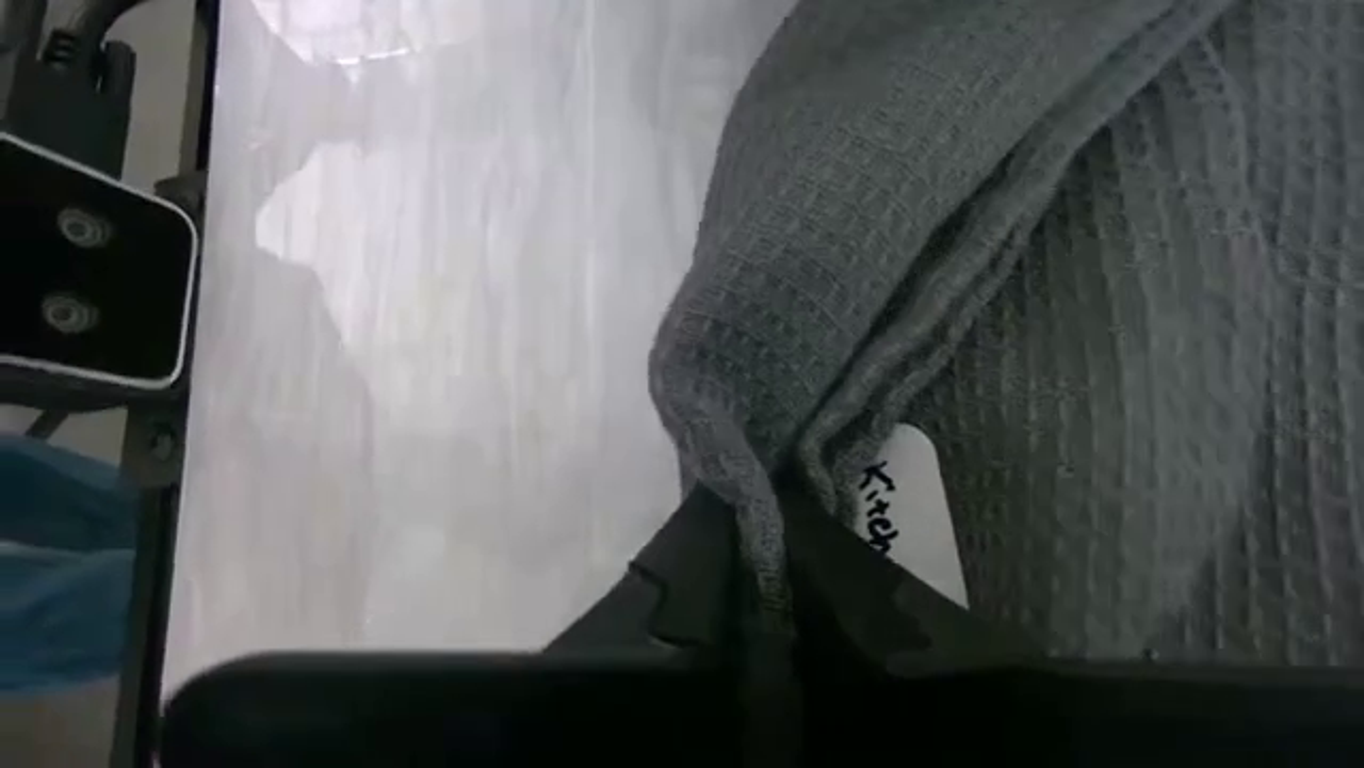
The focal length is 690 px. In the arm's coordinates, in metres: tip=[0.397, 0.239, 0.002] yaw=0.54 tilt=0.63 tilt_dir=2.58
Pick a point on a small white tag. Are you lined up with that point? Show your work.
Small white tag: at (906, 502)
Spot straight below the gripper: (750, 505)
Error right in the image ≈ 0.023 m
Error up in the image ≈ 0.000 m
Image right, in the arm's axes = (cos(yaw), sin(yaw)) = (cos(0.54), sin(0.54)) = (0.858, 0.514)
Image up, in the arm's axes = (-sin(yaw), cos(yaw)) = (-0.514, 0.858)
Move = error right × image right + error up × image up = 0.023 × (0.858, 0.514) + 0.000 × (-0.514, 0.858) = (0.020, 0.012) m
New position = tip + move = (0.397, 0.239) + (0.020, 0.012) = (0.417, 0.251) m
Length of the move = √(0.020² + 0.012²) = 0.023 m
Lined up (within 0.02 m)? 0.023 ≥ 0.02, so no
